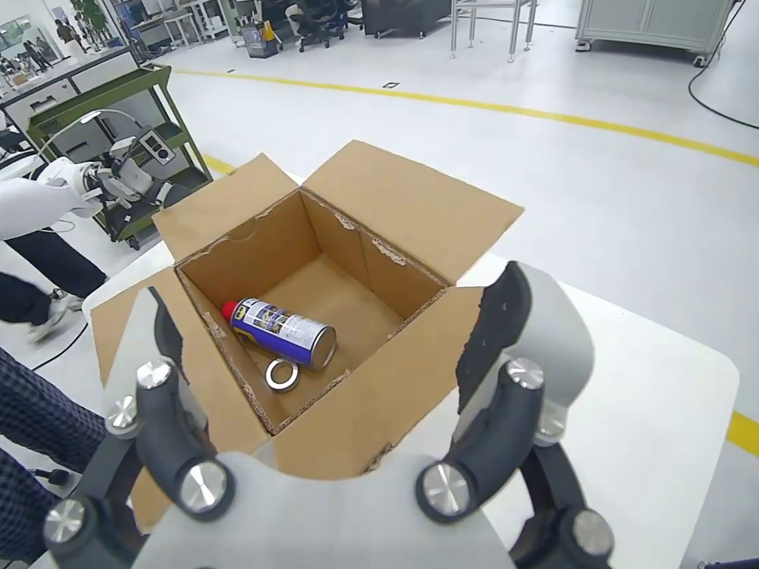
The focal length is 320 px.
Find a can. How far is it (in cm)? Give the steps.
Pixel: (283, 328)
Endpoints: (270, 351), (286, 310)
Size in pixels = sqrt((286 - 270)**2 + (351 - 310)**2) = 44 px
Real size ~ 6.3 cm
Distance = focal length * real size / size in pixels = 320 * 6.3 / 44 = 45.8 cm
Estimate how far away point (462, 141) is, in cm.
197.7
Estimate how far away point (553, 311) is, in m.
0.078
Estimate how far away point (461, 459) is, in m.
0.063
